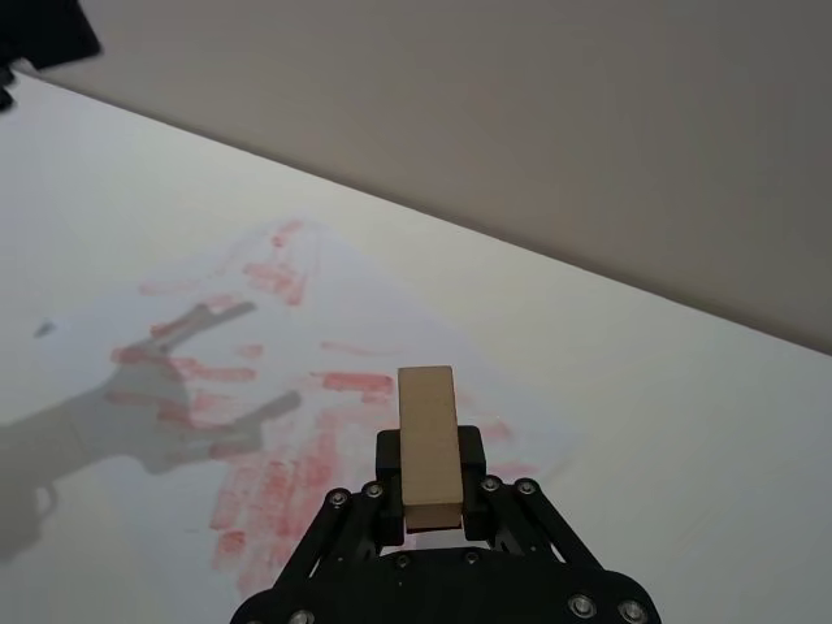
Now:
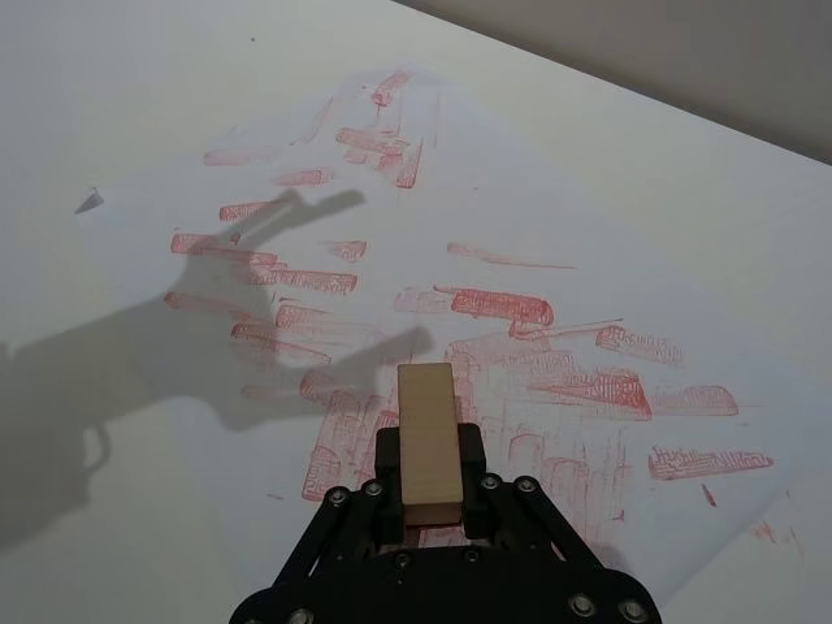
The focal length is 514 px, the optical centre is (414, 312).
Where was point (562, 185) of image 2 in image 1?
[403, 297]
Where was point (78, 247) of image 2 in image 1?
[32, 361]
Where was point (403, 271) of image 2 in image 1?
[290, 363]
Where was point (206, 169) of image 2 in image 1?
[141, 297]
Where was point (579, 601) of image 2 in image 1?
on the gripper
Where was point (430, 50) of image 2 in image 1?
[315, 206]
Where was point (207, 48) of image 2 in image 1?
[145, 206]
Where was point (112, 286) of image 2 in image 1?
[61, 389]
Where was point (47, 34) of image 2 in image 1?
[11, 197]
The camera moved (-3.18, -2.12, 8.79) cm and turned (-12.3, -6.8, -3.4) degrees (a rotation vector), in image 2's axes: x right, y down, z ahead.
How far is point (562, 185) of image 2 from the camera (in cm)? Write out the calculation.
In image 1: (403, 297)
Lens distortion: small
With the camera's turn undone = (403, 297) rotated by (12.3, 6.8, 3.4) degrees = (469, 185)
Parallax in x = 469 − 562 = -93 px
Pixels from centre = 469 − 414 = 55 px
Depth = (focal length × move right − pixels from centre × move ahead) / parallax = (514 × (-3.18) − 55 × 8.79) / (-93) = (-1634.52 − 483.45) / (-93) = -2117.97 / (-93) = 22.8 cm
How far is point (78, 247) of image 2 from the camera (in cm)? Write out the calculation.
In image 1: (32, 361)
Lens distortion: small
With the camera's turn undone = (32, 361) rotated by (12.3, 6.8, 3.4) degrees = (118, 231)
Parallax in x = 118 − 78 = 40 px
Pixels from centre = 118 − 414 = -296 px
Depth = (focal length × move right − pixels from centre × move ahead) / parallax = (514 × (-3.18) − (-296) × 8.79) / 40 = (-1634.52 − (-2601.84)) / 40 = 967.32 / 40 = 24.2 cm
